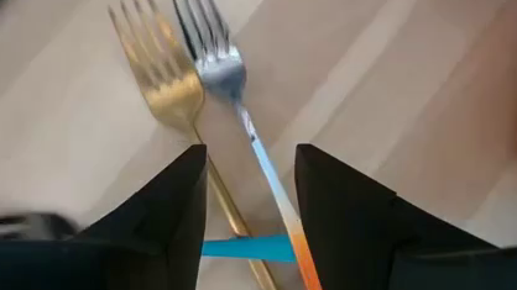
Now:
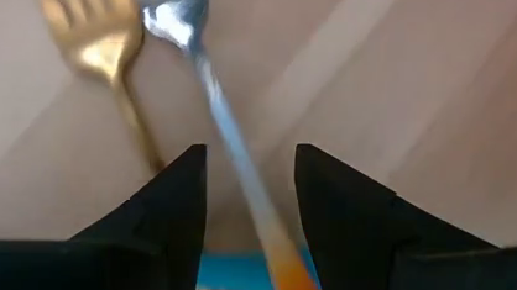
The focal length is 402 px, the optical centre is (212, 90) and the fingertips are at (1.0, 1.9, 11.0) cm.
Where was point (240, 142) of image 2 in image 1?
[269, 164]
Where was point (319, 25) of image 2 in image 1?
[320, 84]
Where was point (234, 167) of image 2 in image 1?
[267, 182]
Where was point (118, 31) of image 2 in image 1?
[187, 93]
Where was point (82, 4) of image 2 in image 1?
[164, 77]
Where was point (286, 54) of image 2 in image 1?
[298, 105]
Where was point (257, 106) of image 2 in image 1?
[281, 141]
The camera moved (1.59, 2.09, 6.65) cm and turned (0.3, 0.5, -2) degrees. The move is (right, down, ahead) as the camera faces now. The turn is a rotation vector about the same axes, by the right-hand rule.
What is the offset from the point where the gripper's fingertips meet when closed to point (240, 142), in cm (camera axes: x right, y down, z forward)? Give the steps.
Match in image 1: (269, 164)
Lens distortion: small
Corrected for the turn = (269, 164) rotated by (-0.3, -0.5, 2) degrees = (263, 168)
Disparity in y = 168 − 142 = 26 px
Pixels from centre = 168 − 90 = 78 px
Depth = (focal length × move down − pixels from centre × move ahead) ÷ disparity = (402 × 2.09 − 78 × 6.65) ÷ 26 = (840.18 − 518.7) ÷ 26 = 321.48 ÷ 26 = 12.4 cm
Right of the camera = (x − centre x) × depth ÷ focal length = (240 − 212) × 12.4 ÷ 402 = 0.9 cm
Down from the camera = (y − centre y) × depth ÷ focal length = (142 − 90) × 12.4 ÷ 402 = 1.6 cm
From the fingertips = (right, down, depth) − fingertips = (0.9, 1.6, 12.4) − (1.0, 1.9, 11.0) = (-0.1, -0.3, 1.4) cm
Between the fingers? maybe
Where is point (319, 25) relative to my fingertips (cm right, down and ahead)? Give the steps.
Match in image 1: (320, 84)
Lens distortion: small
Corrected for the turn = (320, 84) rotated by (-0.3, -0.5, 2) degrees = (316, 90)
Disparity in y = 90 − 25 = 65 px
Pixels from centre = 90 − 90 = 0 px
Depth = (focal length × move down − pixels from centre × move ahead) ÷ disparity = (402 × 2.09 − 0 × 6.65) ÷ 65 = (840.18 − 0) ÷ 65 = 840.18 ÷ 65 = 12.9 cm
Right of the camera = (x − centre x) × depth ÷ focal length = (319 − 212) × 12.9 ÷ 402 = 3.4 cm
Down from the camera = (y − centre y) × depth ÷ focal length = (25 − 90) × 12.9 ÷ 402 = -2.1 cm
From the fingertips = (right, down, depth) − fingertips = (3.4, -2.1, 12.9) − (1.0, 1.9, 11.0) = (2.4, -4.0, 1.9) cm
Between the fingers? no
